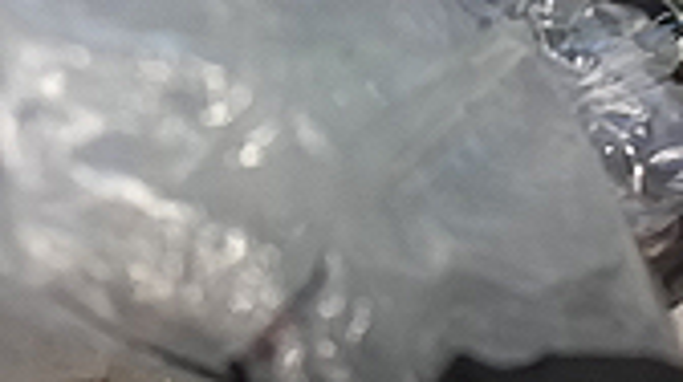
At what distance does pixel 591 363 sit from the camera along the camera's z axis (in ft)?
0.23

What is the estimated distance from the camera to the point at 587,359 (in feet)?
0.24
